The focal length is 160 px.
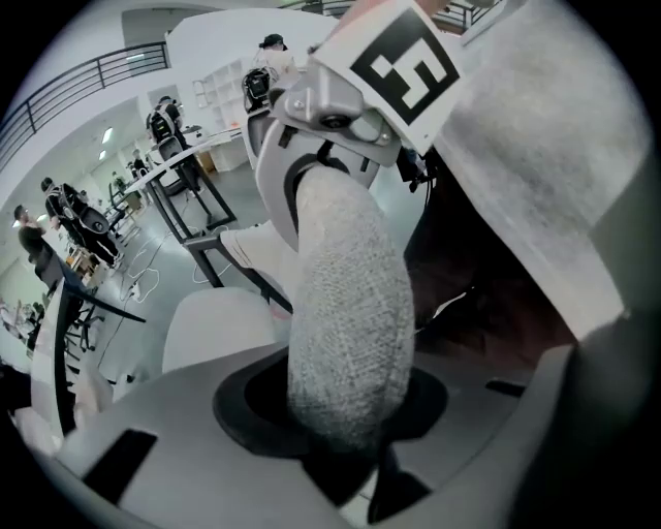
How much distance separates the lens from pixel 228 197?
179.1cm

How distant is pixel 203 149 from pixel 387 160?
3733mm

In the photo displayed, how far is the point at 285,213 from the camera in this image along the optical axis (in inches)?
5.42

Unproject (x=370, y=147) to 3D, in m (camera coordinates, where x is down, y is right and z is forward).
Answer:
(-0.107, 0.037, 0.120)

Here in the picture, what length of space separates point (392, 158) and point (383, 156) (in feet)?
0.034

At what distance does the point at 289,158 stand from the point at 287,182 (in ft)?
0.066

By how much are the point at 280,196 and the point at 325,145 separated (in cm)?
6.3

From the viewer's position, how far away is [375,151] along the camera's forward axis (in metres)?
0.123

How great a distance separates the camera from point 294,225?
146mm

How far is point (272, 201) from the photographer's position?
0.129 metres

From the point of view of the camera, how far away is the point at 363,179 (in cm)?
13.8

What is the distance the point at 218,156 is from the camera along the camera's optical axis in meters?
2.292

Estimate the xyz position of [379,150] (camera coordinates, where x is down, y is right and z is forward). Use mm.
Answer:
(-107, 47, 123)

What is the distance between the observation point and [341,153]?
0.399 feet

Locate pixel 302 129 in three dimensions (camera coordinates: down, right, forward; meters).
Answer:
(-0.111, -0.022, 0.103)

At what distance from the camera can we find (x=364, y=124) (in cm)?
10.3
